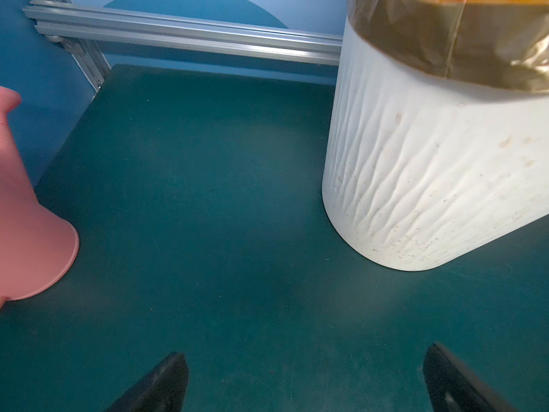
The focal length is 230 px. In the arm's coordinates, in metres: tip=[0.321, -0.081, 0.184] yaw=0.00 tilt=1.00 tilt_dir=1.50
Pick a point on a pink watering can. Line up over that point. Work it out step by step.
Pink watering can: at (25, 242)
Where the gripper would land: (281, 368)
Gap right in the image ≈ -0.244 m
Gap up in the image ≈ 0.098 m
Image right, in the arm's axes = (cos(yaw), sin(yaw)) = (cos(0.00), sin(0.00)) = (1.000, 0.000)
Image up, in the arm's axes = (-sin(yaw), cos(yaw)) = (0.000, 1.000)
Move = gap right × image right + gap up × image up = -0.244 × (1.000, 0.000) + 0.098 × (0.000, 1.000) = (-0.244, 0.098) m
New position = tip + move = (0.321, -0.081) + (-0.244, 0.098) = (0.077, 0.017) m
Distance to move = √((-0.244)² + 0.098²) = 0.263 m
Lined up before the move (within 0.02 m)? 0.263 ≥ 0.02, so no
